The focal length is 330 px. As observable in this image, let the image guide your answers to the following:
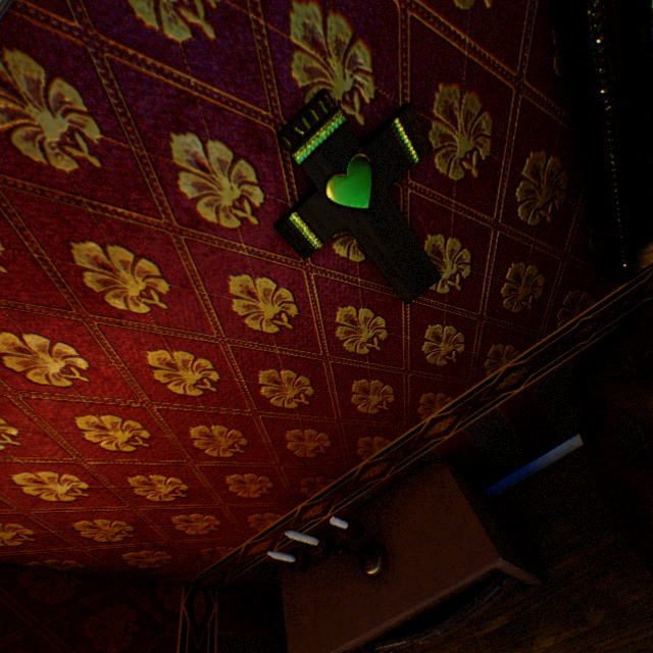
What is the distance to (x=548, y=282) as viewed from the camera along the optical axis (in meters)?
1.25

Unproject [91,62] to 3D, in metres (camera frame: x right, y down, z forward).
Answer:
(-0.45, -0.50, 0.62)

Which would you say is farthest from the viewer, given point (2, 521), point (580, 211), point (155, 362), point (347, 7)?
point (2, 521)

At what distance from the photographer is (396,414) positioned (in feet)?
4.88

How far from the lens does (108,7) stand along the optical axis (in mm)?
590

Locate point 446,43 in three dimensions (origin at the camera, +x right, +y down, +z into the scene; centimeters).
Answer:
(27, -65, 75)

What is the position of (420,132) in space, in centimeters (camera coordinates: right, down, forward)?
(23, -48, 80)

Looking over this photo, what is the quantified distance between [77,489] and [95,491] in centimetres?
6

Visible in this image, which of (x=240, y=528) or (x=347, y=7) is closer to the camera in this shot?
(x=347, y=7)

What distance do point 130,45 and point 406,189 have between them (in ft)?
2.24

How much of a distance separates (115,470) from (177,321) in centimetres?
73

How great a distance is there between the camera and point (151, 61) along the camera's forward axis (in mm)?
643

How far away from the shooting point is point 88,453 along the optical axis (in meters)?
1.17

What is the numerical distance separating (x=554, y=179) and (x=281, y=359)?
104cm

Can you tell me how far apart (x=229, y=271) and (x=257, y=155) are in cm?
31

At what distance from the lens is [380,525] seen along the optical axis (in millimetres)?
1753

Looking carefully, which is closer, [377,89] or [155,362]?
[377,89]

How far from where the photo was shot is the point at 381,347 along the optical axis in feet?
4.03

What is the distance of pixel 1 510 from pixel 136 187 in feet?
4.44

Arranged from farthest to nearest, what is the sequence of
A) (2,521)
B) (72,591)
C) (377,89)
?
(72,591) → (2,521) → (377,89)

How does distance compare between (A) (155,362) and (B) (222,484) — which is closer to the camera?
(A) (155,362)

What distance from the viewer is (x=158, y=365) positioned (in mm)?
1034

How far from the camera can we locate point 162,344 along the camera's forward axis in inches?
39.2
